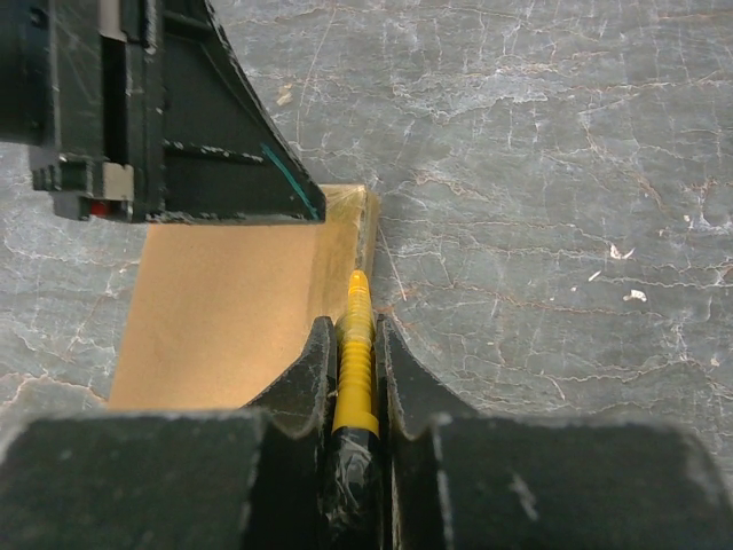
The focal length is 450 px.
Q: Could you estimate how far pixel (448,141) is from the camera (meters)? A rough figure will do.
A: I'd say 0.28 meters.
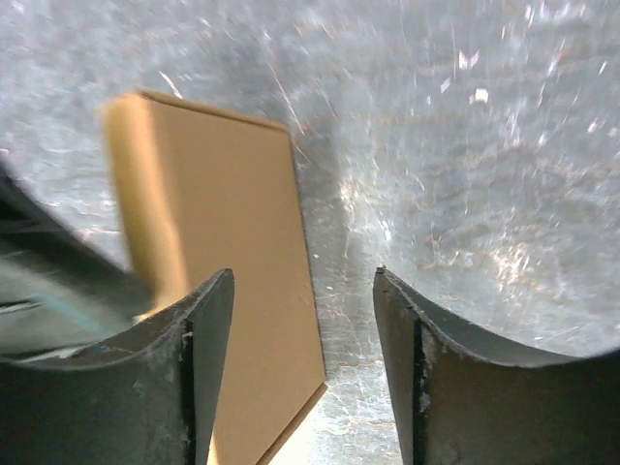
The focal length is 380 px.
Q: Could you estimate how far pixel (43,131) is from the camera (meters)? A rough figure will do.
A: I'd say 0.39 meters.
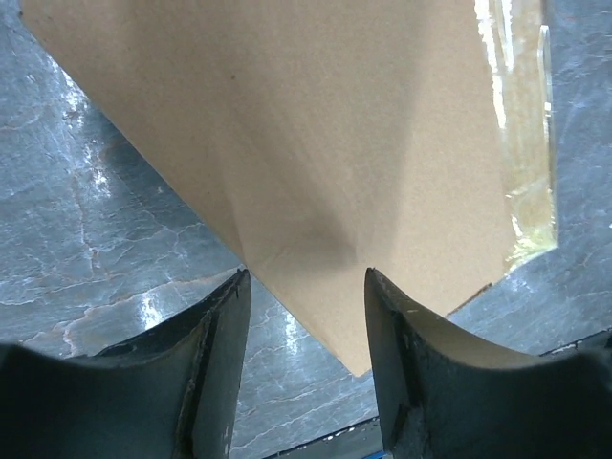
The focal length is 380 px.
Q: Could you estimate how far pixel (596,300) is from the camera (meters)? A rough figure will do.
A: I'd say 0.35 meters.
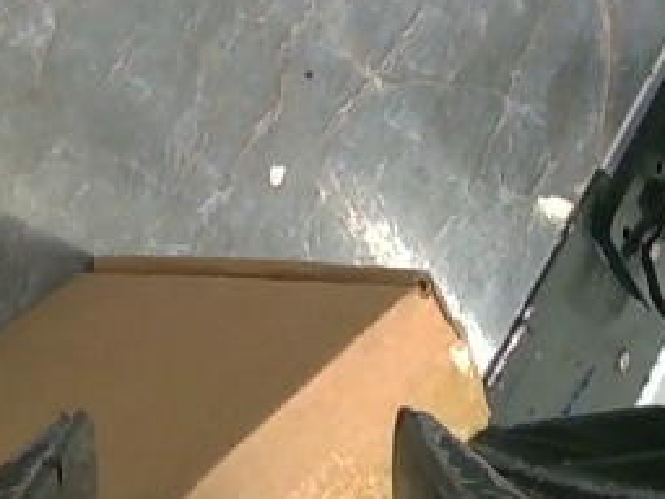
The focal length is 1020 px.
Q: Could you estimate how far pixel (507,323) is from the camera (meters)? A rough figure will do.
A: I'd say 0.44 meters.
